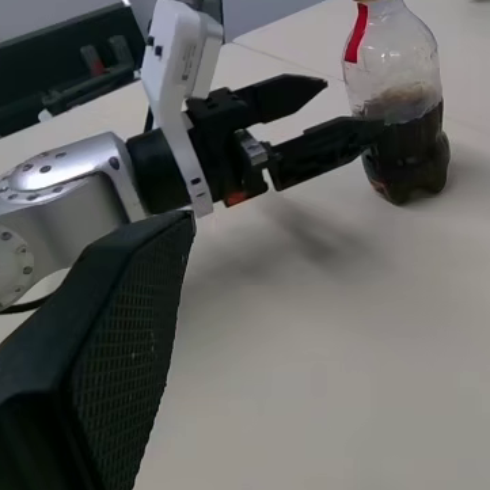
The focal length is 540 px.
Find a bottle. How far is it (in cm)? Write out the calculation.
Position in the image: (391, 83)
Opposite edges: (345, 84), (438, 72)
Span in pixels = sqrt((438 - 345)**2 + (84 - 72)**2) = 94 px
Real span ~ 5.7 cm
Distance from the camera = focal length * real span / span in pixels = 540 * 5.7 / 94 = 32.7 cm
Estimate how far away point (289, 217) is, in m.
0.38
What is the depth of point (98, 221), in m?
0.27
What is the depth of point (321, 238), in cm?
35.5
